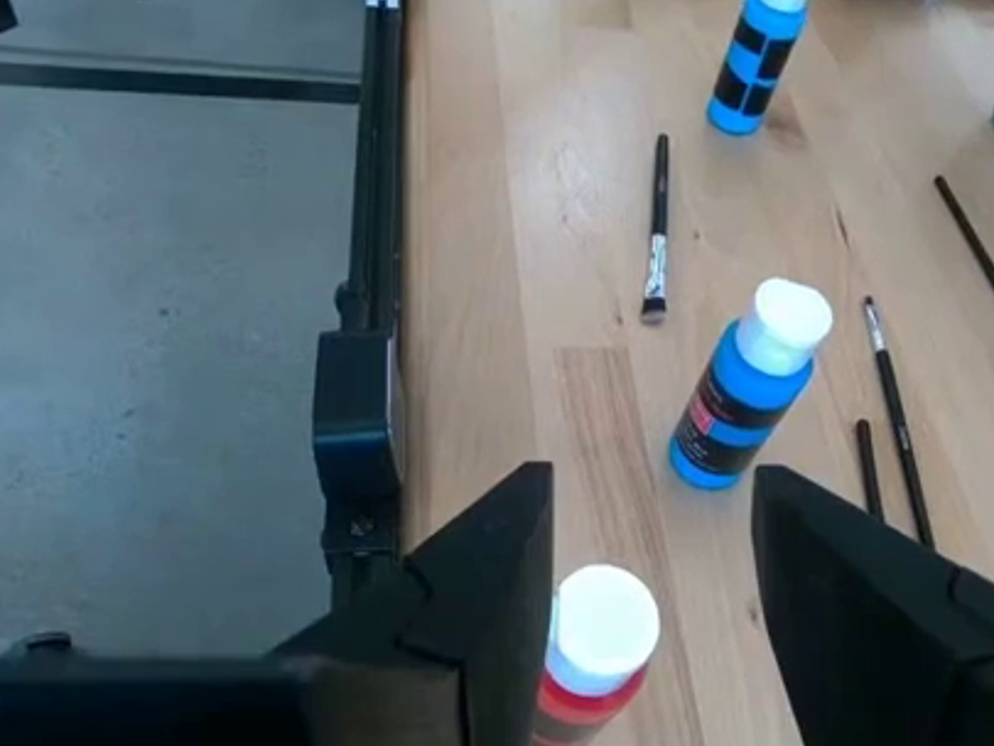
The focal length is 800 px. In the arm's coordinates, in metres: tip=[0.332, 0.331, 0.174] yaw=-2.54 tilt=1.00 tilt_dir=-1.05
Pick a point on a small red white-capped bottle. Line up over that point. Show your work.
Small red white-capped bottle: pixel (604, 626)
Going straight down, the gripper lands at: (578, 688)
Error right in the picture ≈ 0.005 m
Error up in the picture ≈ 0.011 m
Picture right, in the arm's axes = (cos(yaw), sin(yaw)) = (cos(-2.54), sin(-2.54)) = (-0.824, -0.566)
Picture up, in the arm's axes = (-sin(yaw), cos(yaw)) = (0.566, -0.824)
Move = error right · picture right + error up · picture up = 0.005 · (-0.824, -0.566) + 0.011 · (0.566, -0.824) = (0.002, -0.012) m
Target = tip + move = (0.332, 0.331) + (0.002, -0.012) = (0.334, 0.319) m
Length of the move = √(0.002² + (-0.012)²) = 0.012 m
Already lined up (within 0.02 m)? 0.012 < 0.02, so yes
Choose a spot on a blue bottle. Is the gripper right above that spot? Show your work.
Blue bottle: pixel (752, 384)
Going straight down, the gripper lands at: (578, 688)
Error right in the picture ≈ 0.061 m
Error up in the picture ≈ 0.108 m
Picture right, in the arm's axes = (cos(yaw), sin(yaw)) = (cos(-2.54), sin(-2.54)) = (-0.824, -0.566)
Picture up, in the arm's axes = (-sin(yaw), cos(yaw)) = (0.566, -0.824)
Move = error right · picture right + error up · picture up = 0.061 · (-0.824, -0.566) + 0.108 · (0.566, -0.824) = (0.011, -0.124) m
Target = tip + move = (0.332, 0.331) + (0.011, -0.124) = (0.343, 0.207) m
Length of the move = √(0.011² + (-0.124)²) = 0.124 m
Lined up (within 0.02 m)? 0.124 ≥ 0.02, so no
